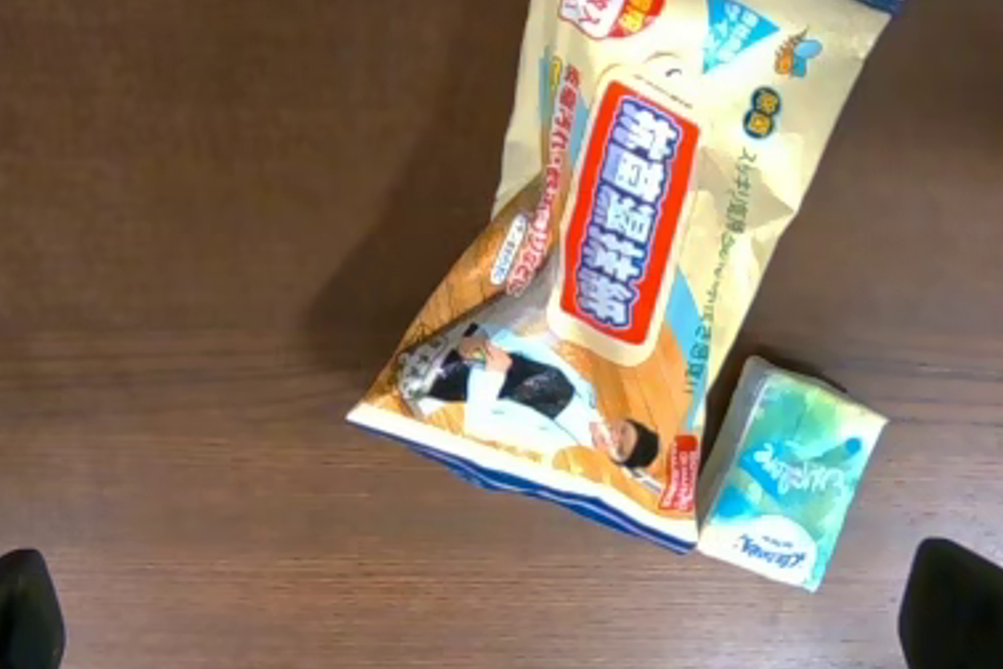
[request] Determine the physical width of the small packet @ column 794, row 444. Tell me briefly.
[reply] About 2.2 inches, judging by the image.
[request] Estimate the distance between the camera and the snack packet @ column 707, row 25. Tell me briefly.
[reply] 11.8 inches from the camera.
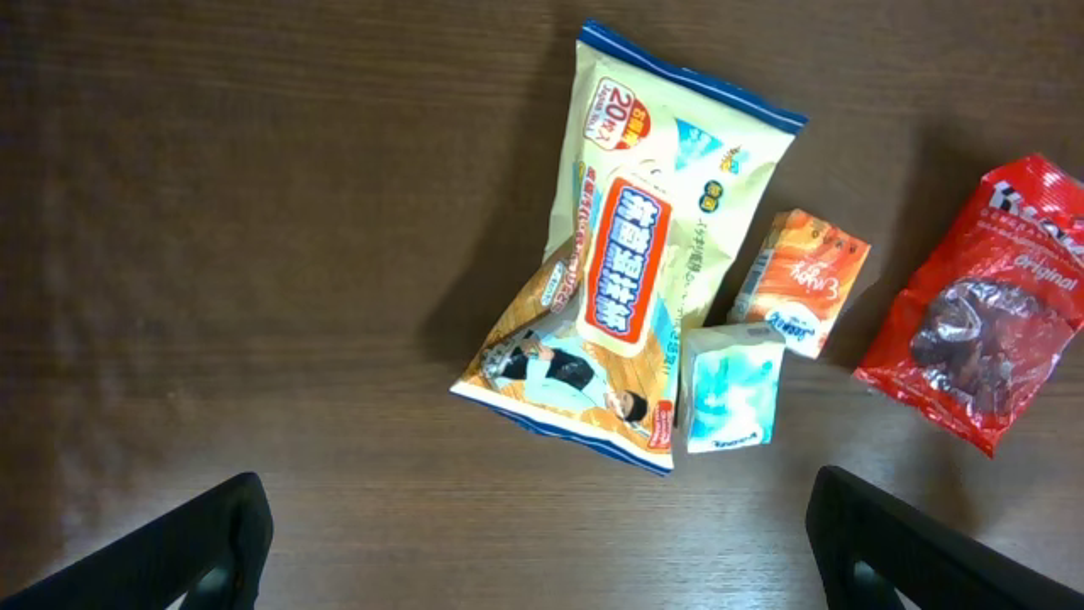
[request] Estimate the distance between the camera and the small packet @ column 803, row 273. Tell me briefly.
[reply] 12.5 inches from the camera.
